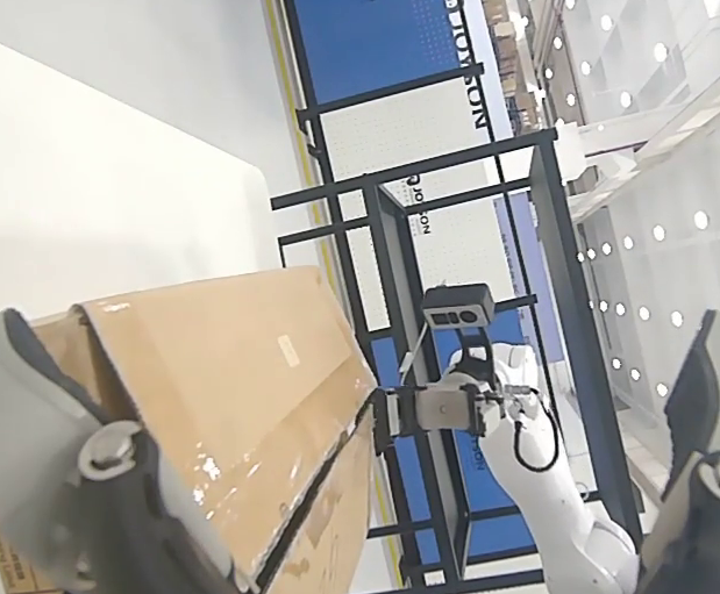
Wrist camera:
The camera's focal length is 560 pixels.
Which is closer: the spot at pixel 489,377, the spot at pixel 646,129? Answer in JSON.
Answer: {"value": "spot at pixel 489,377"}
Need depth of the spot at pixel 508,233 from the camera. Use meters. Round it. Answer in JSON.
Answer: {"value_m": 3.2}
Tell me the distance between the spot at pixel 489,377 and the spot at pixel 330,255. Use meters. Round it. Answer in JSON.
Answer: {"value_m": 2.9}
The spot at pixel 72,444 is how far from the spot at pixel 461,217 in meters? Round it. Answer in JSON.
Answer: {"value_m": 3.2}
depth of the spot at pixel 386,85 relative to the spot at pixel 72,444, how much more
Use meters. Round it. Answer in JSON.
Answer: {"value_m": 3.4}
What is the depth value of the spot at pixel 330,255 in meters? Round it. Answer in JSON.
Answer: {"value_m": 3.5}
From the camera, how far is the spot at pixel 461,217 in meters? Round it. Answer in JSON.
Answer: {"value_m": 3.2}
